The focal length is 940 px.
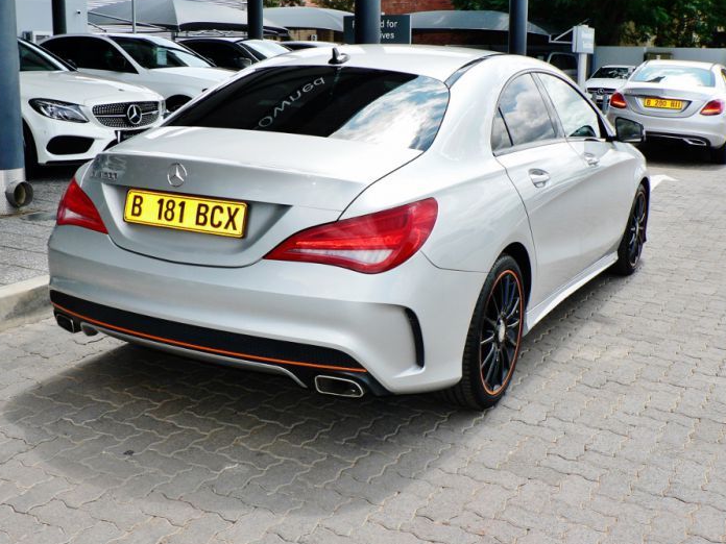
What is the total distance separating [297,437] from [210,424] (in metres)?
0.39

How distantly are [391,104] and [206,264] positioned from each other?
116 cm

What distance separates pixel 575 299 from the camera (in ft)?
20.7

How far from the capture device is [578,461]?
12.4 ft

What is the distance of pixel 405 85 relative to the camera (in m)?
4.30

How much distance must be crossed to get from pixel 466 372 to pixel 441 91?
4.17 ft

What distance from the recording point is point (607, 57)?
36511 millimetres

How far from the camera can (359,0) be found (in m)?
11.5

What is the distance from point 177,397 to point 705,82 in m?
12.0

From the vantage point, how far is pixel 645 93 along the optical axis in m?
13.7

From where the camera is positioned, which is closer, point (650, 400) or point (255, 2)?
point (650, 400)

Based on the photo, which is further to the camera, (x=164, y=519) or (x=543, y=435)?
(x=543, y=435)

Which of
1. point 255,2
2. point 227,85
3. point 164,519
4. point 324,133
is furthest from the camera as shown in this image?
point 255,2

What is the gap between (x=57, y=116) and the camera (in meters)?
9.38

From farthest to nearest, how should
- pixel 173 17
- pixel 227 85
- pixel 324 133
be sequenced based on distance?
pixel 173 17, pixel 227 85, pixel 324 133

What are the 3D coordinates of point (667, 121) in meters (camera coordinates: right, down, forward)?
(4.41, -2.19, 13.64)

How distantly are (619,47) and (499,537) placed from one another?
117 feet

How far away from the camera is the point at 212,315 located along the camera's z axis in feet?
11.7

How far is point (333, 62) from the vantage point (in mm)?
4589

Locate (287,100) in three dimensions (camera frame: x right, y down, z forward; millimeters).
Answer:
(-346, -785, 4311)

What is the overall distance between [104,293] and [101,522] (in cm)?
100

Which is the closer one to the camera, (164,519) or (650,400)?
(164,519)

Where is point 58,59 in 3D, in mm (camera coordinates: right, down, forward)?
(-3650, -2548, 11314)
